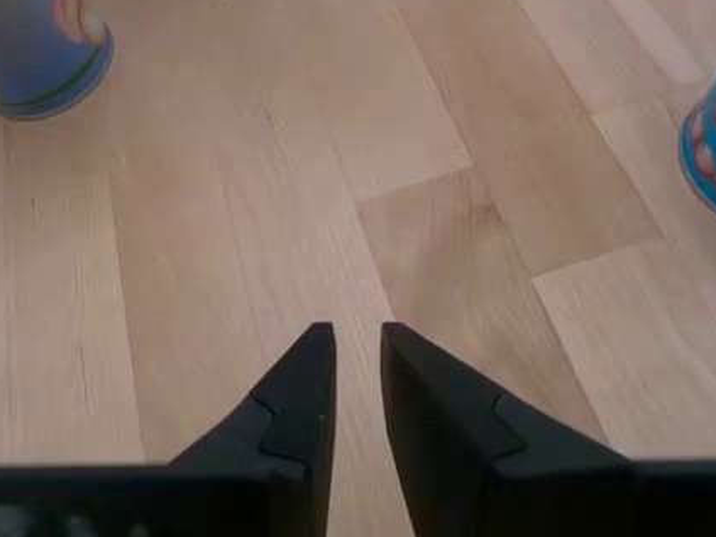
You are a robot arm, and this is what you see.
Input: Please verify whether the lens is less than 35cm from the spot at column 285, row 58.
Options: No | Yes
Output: Yes
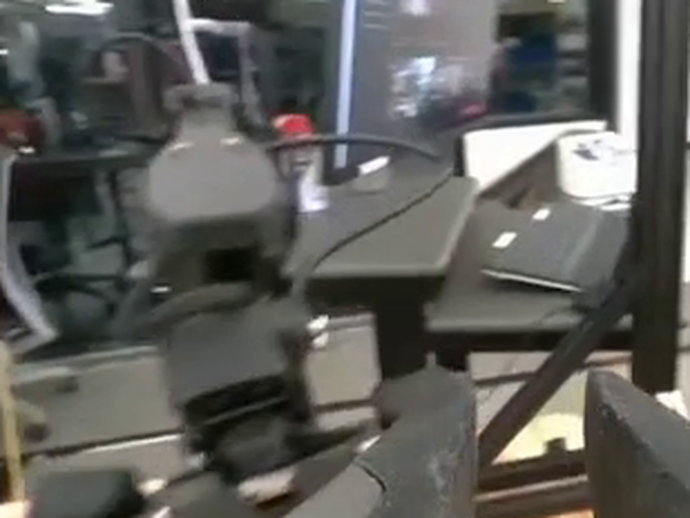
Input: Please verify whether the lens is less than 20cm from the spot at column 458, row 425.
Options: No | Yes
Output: Yes
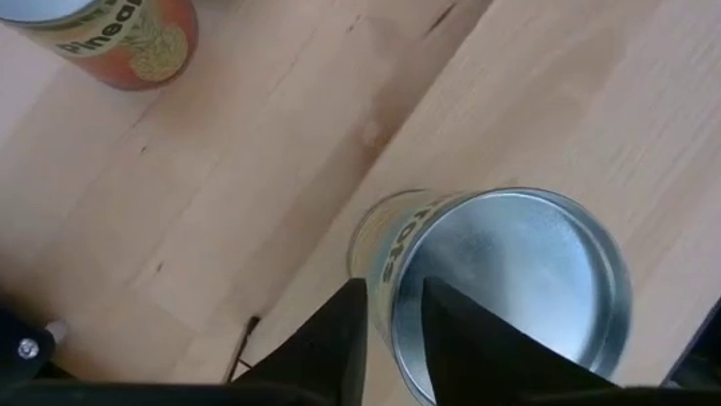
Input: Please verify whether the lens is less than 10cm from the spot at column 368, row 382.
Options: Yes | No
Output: No
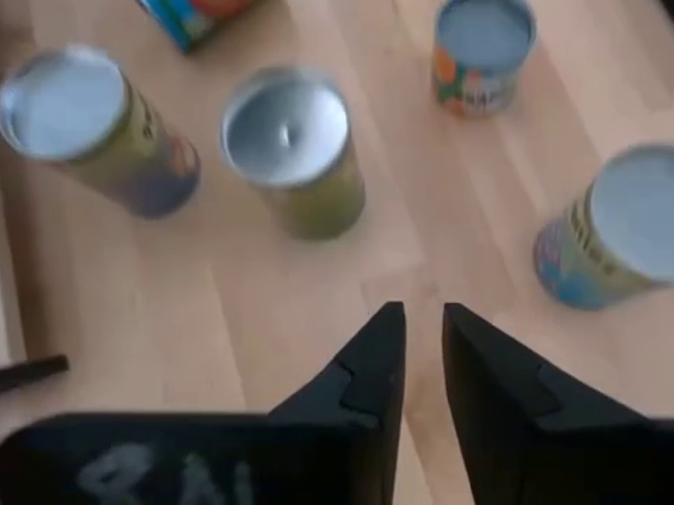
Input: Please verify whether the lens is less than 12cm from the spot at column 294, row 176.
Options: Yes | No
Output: No
